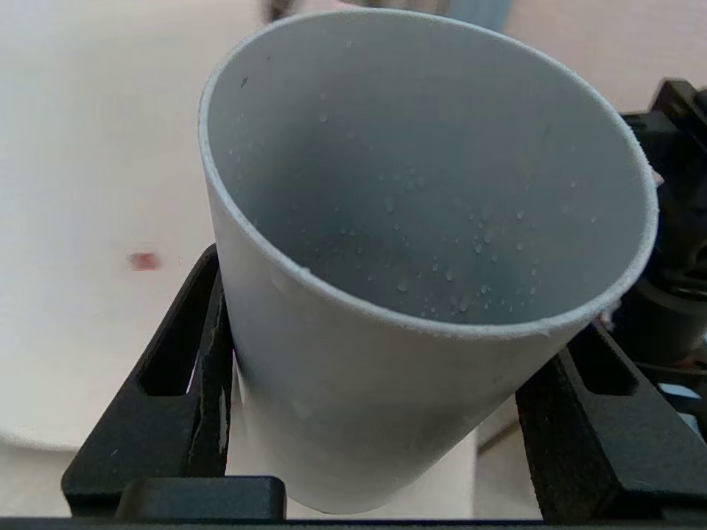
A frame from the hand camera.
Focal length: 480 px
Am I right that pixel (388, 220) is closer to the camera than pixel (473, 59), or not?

no

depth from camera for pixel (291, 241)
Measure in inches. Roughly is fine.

5

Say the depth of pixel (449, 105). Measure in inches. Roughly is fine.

5

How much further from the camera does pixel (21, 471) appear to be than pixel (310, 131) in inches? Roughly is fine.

5

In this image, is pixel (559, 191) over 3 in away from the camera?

yes

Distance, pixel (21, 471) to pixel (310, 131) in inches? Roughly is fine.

10

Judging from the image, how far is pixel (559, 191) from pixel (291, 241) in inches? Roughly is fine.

3

